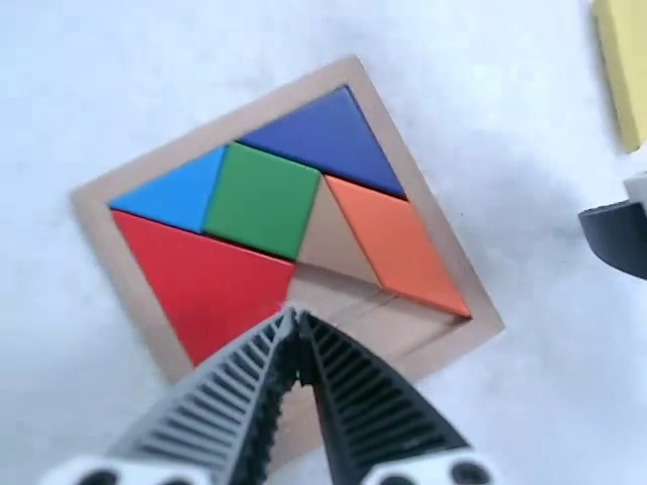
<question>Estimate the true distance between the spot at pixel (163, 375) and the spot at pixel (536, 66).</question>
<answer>My estimate is 193 mm.</answer>
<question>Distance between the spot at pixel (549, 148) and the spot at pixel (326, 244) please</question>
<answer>Roughly 102 mm in a straight line.</answer>
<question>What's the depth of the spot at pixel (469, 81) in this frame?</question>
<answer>The depth is 188 mm.</answer>
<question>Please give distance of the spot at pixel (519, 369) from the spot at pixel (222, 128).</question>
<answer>That's roughly 149 mm.</answer>
